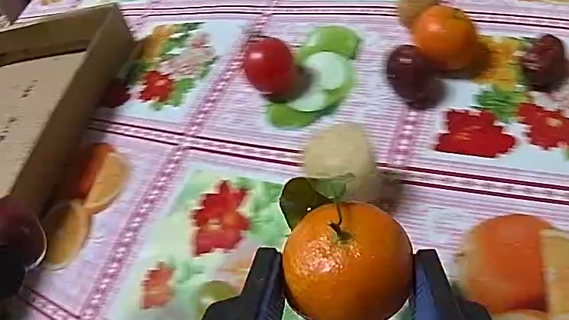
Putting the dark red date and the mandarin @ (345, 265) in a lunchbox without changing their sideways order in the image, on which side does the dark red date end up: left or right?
right
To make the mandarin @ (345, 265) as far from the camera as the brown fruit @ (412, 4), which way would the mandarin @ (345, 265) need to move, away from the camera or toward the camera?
away from the camera
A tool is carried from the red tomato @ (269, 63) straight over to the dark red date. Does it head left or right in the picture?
right
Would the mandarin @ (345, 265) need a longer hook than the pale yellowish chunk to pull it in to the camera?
no
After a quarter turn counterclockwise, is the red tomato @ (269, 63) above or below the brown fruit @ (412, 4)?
below
